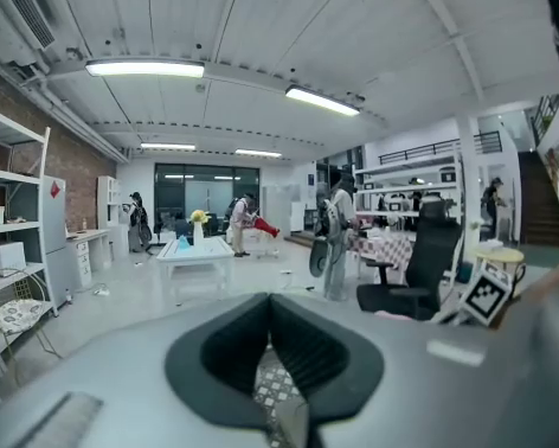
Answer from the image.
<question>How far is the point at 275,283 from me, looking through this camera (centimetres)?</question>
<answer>about 263.9 cm</answer>
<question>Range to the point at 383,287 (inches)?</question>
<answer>about 53.6 in</answer>
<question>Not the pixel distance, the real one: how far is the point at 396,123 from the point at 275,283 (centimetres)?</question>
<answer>about 392.5 cm</answer>
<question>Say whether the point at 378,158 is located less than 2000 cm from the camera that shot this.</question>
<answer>yes</answer>
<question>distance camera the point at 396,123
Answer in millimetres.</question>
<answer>about 3072 mm</answer>
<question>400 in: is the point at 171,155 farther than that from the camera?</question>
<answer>no</answer>
